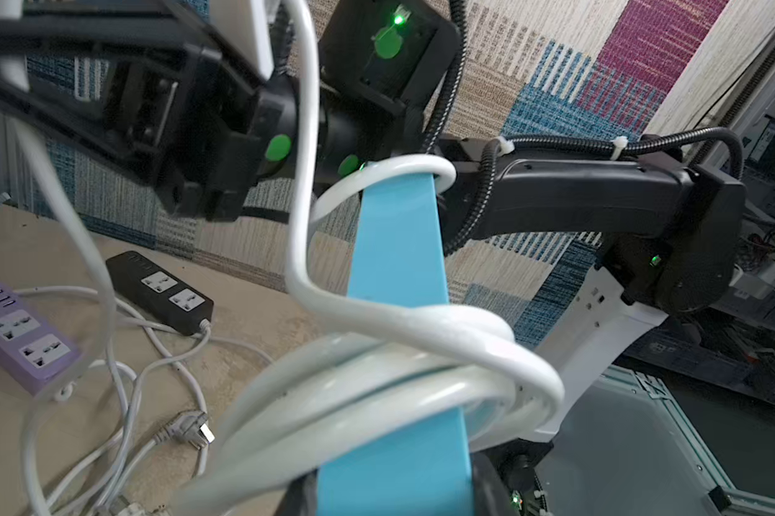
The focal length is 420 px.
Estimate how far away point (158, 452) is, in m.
0.45
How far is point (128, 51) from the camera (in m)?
0.16
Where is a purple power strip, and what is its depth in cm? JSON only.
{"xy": [12, 333], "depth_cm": 45.5}
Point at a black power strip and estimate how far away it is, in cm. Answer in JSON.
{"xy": [156, 291], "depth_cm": 56.9}
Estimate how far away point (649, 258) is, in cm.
36.7
